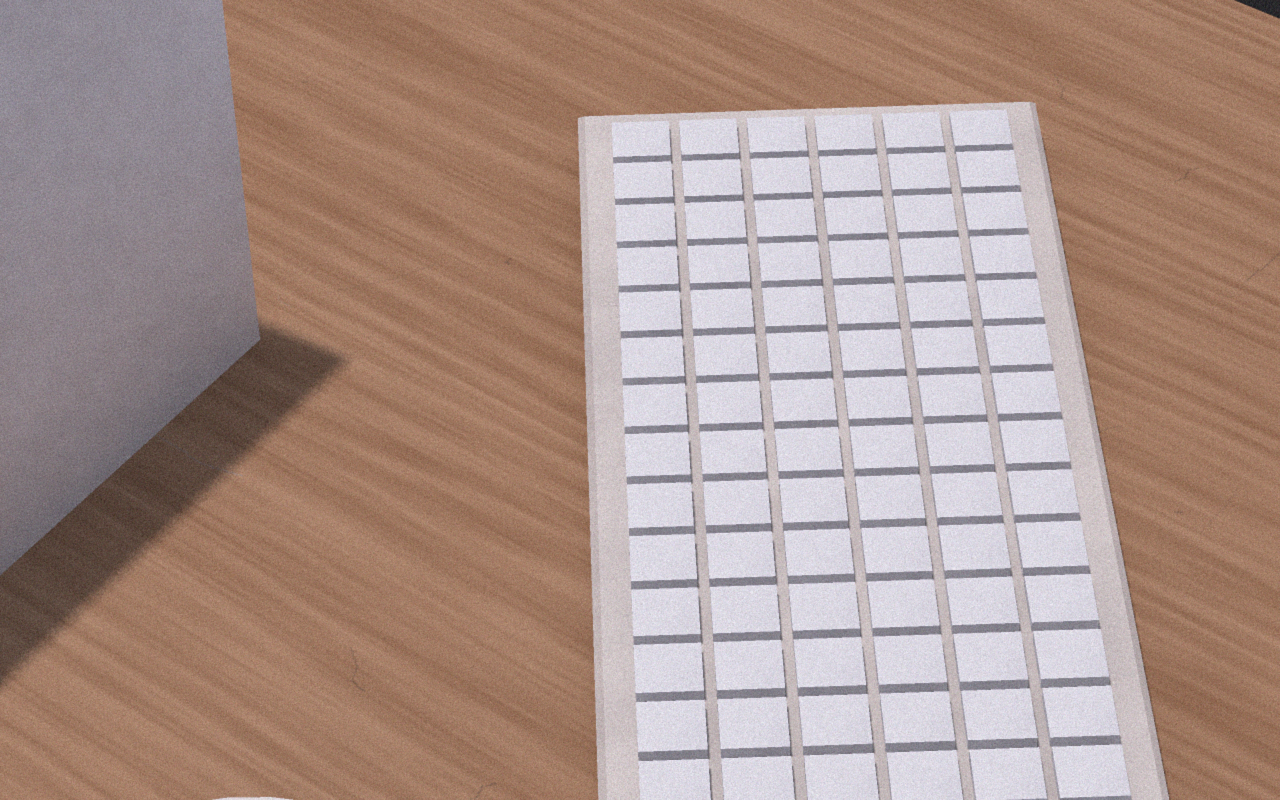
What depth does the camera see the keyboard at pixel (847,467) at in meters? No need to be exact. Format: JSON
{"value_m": 0.92}
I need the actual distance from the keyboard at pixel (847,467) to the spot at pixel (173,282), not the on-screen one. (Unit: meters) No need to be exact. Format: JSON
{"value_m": 0.18}
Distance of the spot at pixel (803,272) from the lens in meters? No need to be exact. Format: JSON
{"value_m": 0.97}
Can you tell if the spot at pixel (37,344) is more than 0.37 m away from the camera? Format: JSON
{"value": true}
